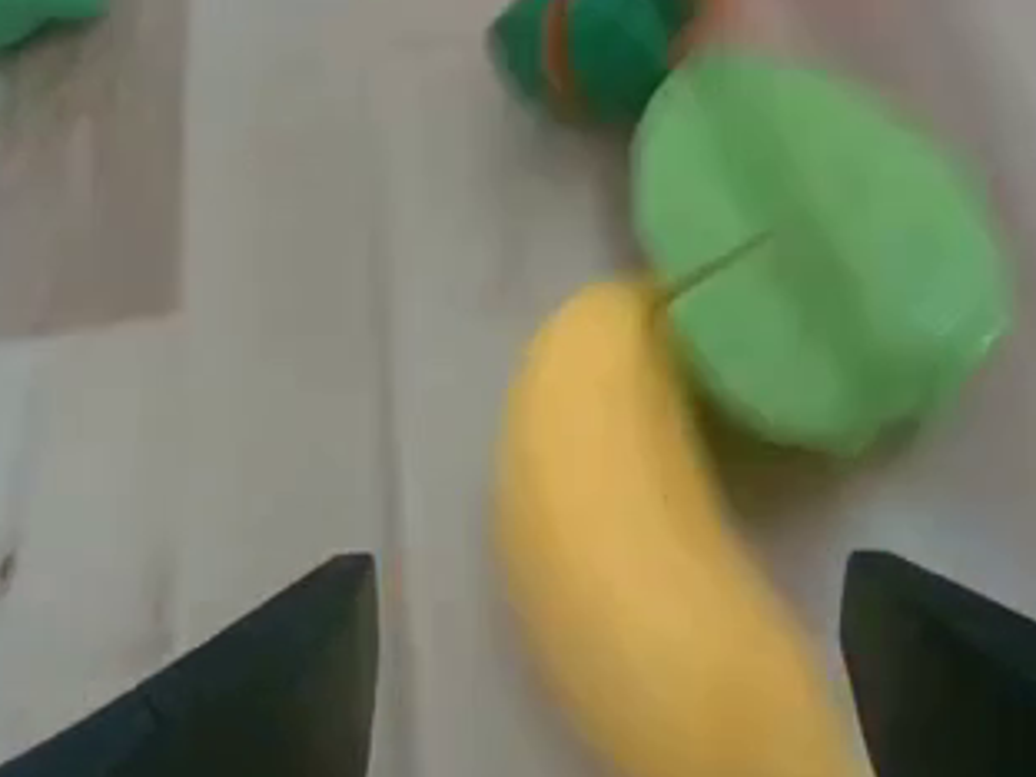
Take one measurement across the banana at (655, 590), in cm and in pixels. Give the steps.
Real size ~ 3.7 cm
Edge pixels: (529, 650), (748, 546)
Size in the image = sqrt((748 - 529)**2 + (650 - 546)**2) = 242 px
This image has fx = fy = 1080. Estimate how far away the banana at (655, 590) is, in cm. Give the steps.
Depth = focal length * real size / size in the image = 1080 * 3.7 / 242 = 16.5 cm
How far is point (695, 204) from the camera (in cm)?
17.7
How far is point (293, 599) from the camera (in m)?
0.093
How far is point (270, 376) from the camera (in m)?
0.212
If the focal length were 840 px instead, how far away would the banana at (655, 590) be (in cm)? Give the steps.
Depth = focal length * real size / size in the image = 840 * 3.7 / 242 = 12.8 cm
